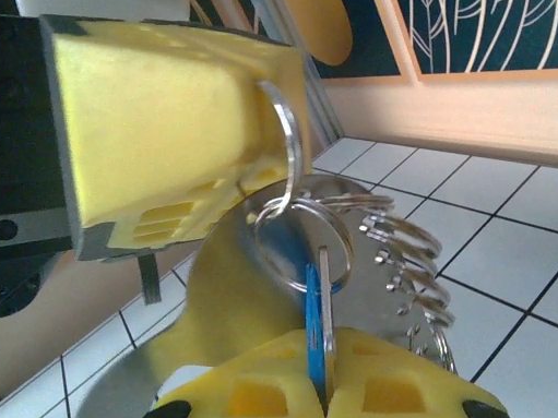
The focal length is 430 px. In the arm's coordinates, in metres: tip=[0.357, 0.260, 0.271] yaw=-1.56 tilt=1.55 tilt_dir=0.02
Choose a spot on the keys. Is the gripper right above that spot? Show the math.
Keys: pixel (316, 312)
Spot straight below the gripper: (324, 355)
Offset right in the image ≈ 0.006 m
Offset up in the image ≈ -0.007 m (measured parallel to the ground, though from here the point appears above the landing spot)
Image right, in the arm's axes = (cos(yaw), sin(yaw)) = (cos(-1.56), sin(-1.56)) = (0.011, -1.000)
Image up, in the arm's axes = (-sin(yaw), cos(yaw)) = (1.000, 0.011)
Move = offset right × image right + offset up × image up = 0.006 × (0.011, -1.000) + (-0.007) × (1.000, 0.011) = (-0.007, -0.006) m
New position = tip + move = (0.357, 0.260) + (-0.007, -0.006) = (0.350, 0.254) m
Distance to move = √((-0.007)² + (-0.006)²) = 0.009 m
Lined up (within 0.02 m)? 0.009 < 0.02, so yes
